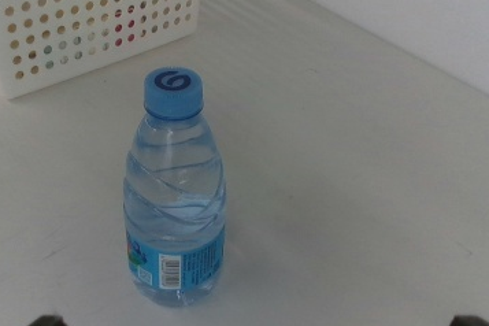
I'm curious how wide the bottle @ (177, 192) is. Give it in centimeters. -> approx. 5.9 centimeters
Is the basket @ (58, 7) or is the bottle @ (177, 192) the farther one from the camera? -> the basket
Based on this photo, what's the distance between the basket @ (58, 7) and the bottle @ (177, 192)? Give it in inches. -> approx. 11.3 inches
